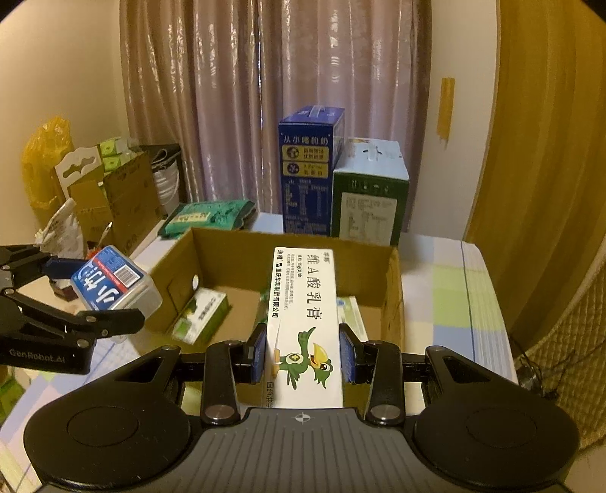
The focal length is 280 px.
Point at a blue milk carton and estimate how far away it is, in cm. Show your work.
Pixel: (309, 171)
Edge pixels: (280, 170), (332, 170)
Apparent span = 332 − 280 = 52 px
Physical span ≈ 8.7 cm
Distance = focal length × physical span ÷ apparent span = 280 × 8.7 ÷ 52 = 46.8 cm
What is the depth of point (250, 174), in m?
1.504
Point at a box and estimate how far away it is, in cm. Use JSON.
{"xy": [394, 288], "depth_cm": 33.7}
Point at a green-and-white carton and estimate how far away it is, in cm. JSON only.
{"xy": [369, 193], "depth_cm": 43.5}
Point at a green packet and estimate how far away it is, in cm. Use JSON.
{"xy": [206, 218], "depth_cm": 61.1}
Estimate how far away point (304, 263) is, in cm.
15.7
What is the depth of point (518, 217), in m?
0.533
